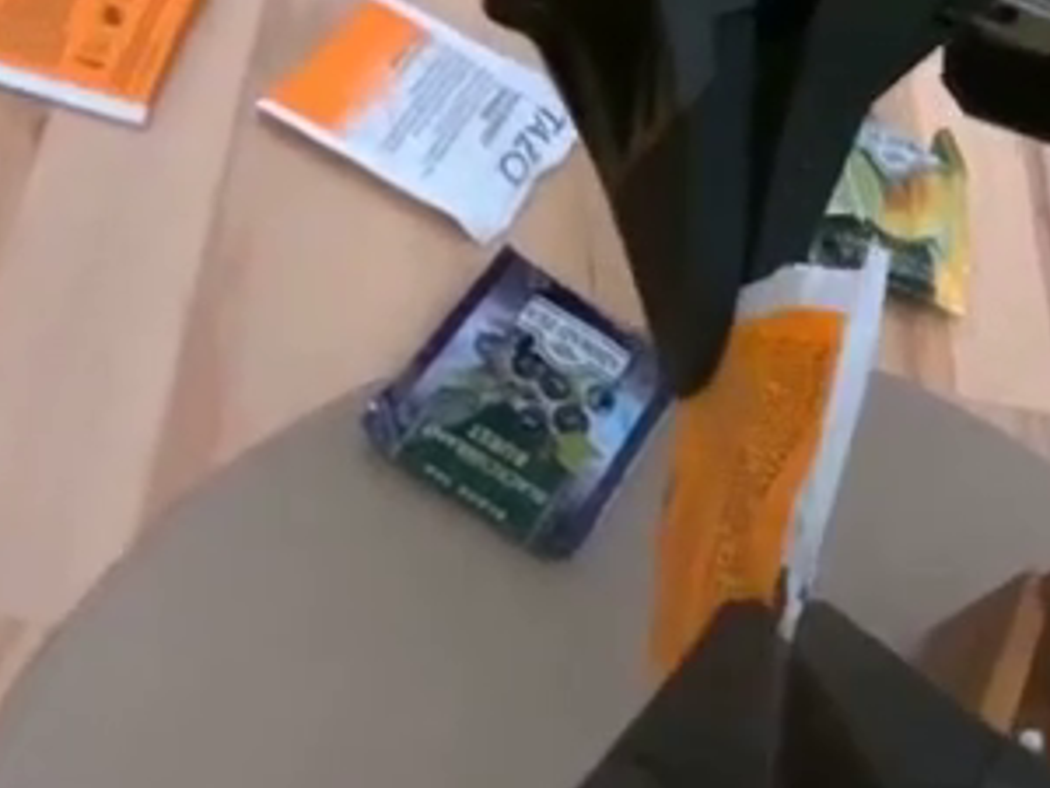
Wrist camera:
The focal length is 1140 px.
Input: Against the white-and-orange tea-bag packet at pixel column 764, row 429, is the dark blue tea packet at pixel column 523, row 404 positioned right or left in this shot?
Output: left
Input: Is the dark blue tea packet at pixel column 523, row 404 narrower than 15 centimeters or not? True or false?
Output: True.
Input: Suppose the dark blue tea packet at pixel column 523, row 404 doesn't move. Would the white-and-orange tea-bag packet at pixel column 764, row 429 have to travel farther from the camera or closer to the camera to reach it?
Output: farther
